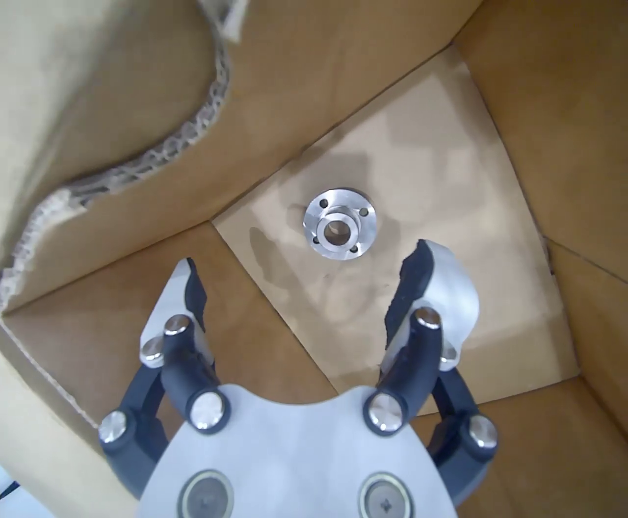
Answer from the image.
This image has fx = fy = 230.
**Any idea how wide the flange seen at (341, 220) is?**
5.5cm

